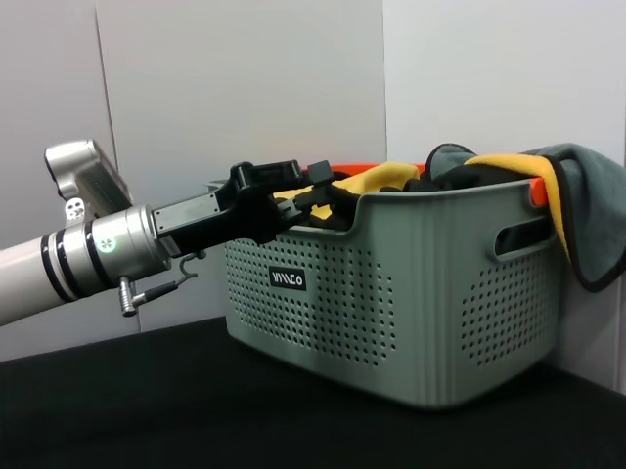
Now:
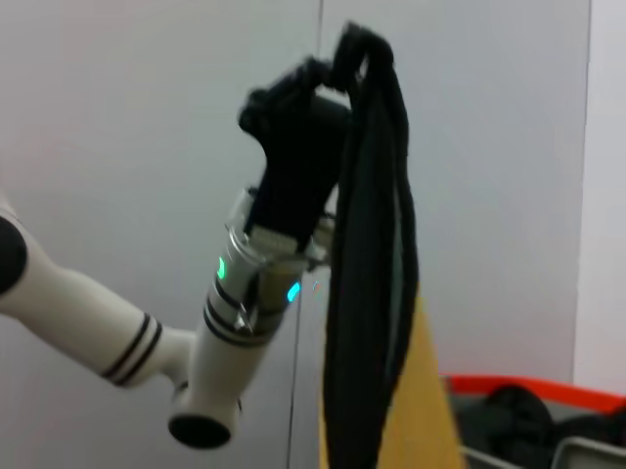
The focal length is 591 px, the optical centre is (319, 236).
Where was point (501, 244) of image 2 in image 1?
[304, 34]
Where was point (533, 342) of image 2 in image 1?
[344, 129]
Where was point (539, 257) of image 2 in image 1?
[342, 44]
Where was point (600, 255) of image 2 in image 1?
[396, 35]
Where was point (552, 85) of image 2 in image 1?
out of view
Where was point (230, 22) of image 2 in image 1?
out of view
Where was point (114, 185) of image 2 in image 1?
out of view
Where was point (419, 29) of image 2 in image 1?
out of view
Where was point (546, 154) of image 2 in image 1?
out of view
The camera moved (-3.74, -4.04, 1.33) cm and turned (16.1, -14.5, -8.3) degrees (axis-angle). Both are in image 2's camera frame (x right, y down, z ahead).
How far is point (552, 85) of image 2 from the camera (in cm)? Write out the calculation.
Match in image 1: out of view, so can't triangulate
Depth by eye ~ 87.9 cm
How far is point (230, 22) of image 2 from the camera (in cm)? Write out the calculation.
Match in image 1: out of view, so can't triangulate
Depth by eye ~ 78.3 cm
